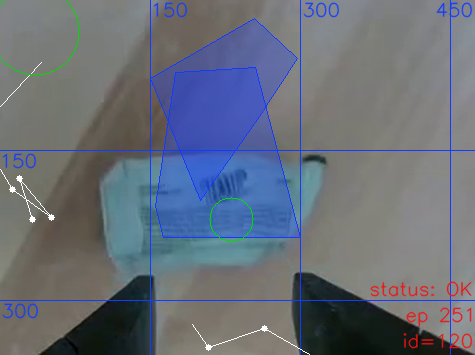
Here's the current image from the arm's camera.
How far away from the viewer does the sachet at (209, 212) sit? Approx. 131 mm
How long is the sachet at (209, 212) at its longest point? Approx. 60 mm
